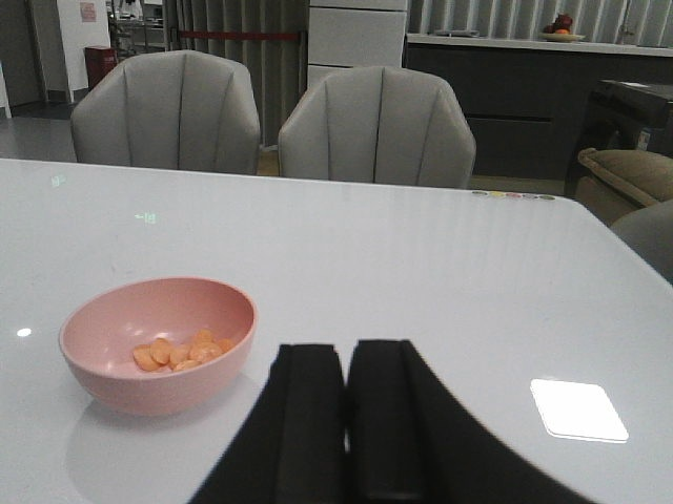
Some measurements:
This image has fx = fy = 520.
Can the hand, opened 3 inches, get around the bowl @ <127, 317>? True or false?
False.
